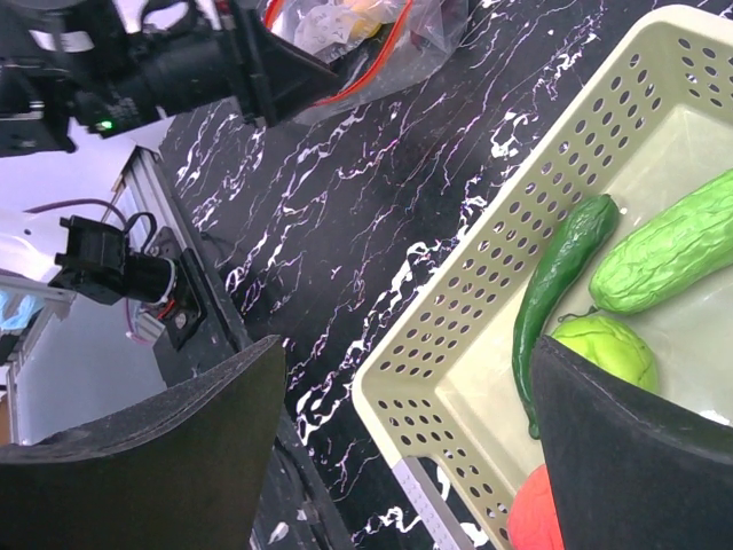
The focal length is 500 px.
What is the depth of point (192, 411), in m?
0.087
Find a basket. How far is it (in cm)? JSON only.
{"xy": [677, 117], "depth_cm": 32.1}
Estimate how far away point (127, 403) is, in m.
0.682
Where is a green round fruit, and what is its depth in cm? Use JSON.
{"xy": [596, 337], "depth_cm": 26.4}
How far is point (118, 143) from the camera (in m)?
0.836
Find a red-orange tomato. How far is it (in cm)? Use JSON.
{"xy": [531, 520], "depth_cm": 26.0}
